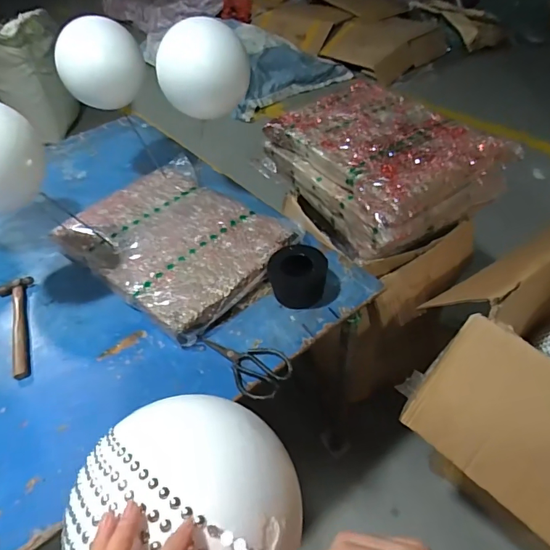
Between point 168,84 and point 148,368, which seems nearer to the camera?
point 148,368

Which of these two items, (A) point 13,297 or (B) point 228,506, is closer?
(B) point 228,506

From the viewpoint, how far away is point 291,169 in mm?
1229

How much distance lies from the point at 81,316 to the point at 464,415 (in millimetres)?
794

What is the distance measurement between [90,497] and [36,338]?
672mm

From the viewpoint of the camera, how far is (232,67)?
3.014 ft

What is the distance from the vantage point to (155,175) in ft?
4.002

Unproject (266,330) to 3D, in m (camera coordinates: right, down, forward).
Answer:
(-0.017, 0.108, 0.845)

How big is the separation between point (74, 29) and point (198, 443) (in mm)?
1082

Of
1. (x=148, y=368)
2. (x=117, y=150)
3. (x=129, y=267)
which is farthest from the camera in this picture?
(x=117, y=150)

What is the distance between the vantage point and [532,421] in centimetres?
75.4

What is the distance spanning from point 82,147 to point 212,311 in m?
0.999

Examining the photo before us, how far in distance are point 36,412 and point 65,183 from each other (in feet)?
2.653

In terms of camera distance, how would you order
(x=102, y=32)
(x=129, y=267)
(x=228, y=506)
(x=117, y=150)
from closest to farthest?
(x=228, y=506), (x=129, y=267), (x=102, y=32), (x=117, y=150)

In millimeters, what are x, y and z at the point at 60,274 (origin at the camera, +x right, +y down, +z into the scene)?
(-518, -2, 1048)

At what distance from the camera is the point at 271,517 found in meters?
0.328

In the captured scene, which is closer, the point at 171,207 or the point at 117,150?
the point at 171,207

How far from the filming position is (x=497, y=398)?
78.4 cm

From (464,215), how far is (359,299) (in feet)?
1.417

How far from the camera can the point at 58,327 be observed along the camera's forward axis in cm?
91.6

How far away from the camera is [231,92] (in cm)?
96.2

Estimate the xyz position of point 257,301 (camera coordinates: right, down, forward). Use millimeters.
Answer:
(-36, 56, 901)

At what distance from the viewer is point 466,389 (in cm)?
80.8
